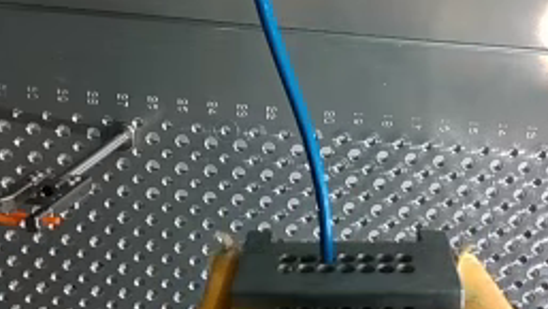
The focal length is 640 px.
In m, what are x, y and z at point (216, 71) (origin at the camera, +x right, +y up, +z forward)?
(-0.038, 0.055, 0.438)

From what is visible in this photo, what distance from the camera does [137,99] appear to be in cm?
44.7

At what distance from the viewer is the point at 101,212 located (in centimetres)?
47.1

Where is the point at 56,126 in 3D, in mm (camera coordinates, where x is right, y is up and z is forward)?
(-147, 18, 457)

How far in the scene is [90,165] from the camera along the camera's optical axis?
38.6 centimetres

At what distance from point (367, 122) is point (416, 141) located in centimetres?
3.7

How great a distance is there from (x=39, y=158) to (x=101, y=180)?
4.4 centimetres

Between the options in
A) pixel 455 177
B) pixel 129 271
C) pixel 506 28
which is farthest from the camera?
pixel 129 271

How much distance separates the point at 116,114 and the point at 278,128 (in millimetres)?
110

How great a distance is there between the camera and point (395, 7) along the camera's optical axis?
0.42m

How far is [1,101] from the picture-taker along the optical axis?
0.46m

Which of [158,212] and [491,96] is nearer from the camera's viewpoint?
[491,96]

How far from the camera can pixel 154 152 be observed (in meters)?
0.46

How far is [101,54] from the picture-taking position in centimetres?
44.2

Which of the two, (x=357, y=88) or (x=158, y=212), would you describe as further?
(x=158, y=212)

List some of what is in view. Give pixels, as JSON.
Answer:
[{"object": "blue cable", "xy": [286, 75]}, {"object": "grey connector", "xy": [346, 275]}]

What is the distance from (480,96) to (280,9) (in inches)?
5.75

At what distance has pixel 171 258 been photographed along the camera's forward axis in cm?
48.0
